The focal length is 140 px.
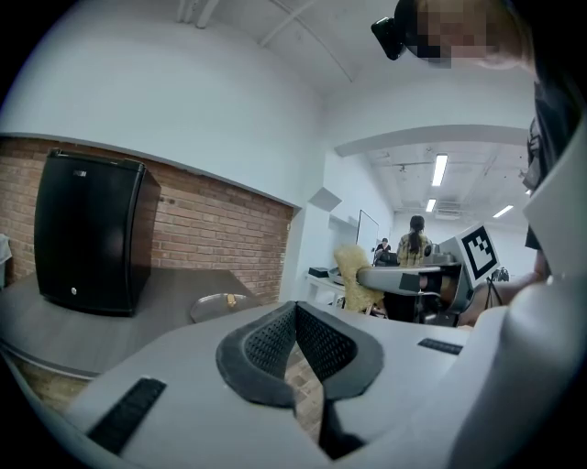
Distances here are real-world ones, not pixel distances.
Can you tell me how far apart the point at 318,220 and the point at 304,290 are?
30.77 inches

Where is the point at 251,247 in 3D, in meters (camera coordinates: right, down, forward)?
(-0.382, 0.128, 1.179)

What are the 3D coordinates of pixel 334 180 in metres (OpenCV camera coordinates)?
(0.415, -0.559, 1.385)

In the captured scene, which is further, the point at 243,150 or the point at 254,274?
the point at 254,274

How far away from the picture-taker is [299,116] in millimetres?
1248

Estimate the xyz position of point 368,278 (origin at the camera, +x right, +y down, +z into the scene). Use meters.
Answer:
(0.095, 0.058, 0.162)

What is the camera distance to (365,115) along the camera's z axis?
1075 mm

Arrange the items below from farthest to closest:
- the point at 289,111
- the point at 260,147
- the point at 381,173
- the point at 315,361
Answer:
the point at 381,173 > the point at 289,111 > the point at 260,147 > the point at 315,361

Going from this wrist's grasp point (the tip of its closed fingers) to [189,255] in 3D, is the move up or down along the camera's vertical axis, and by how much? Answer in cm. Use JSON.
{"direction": "down", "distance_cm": 10.0}

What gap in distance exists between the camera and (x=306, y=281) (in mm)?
1397

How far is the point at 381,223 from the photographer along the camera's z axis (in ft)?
11.786

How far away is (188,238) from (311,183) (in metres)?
1.172

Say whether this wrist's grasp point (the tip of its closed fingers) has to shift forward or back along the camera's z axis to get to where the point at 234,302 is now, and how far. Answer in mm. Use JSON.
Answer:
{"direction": "forward", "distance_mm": 361}

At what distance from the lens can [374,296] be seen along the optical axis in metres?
0.160

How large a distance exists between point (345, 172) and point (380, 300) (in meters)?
2.238

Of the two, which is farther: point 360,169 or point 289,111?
point 360,169

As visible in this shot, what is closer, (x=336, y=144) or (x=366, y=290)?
(x=366, y=290)

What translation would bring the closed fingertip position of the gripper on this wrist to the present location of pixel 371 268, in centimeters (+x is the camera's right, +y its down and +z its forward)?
(9.1, -0.7, 5.5)

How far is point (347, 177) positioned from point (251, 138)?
1.645m

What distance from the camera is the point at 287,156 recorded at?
119.7cm

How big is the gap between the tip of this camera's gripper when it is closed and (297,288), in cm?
132.8

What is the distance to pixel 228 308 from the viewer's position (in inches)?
20.40

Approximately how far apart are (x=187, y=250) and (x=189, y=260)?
0.073 m

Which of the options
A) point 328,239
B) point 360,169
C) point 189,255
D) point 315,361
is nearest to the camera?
point 315,361

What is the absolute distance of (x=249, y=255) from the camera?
46.17 inches

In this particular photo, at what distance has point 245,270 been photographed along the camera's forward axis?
1147 millimetres

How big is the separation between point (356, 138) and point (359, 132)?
90 mm
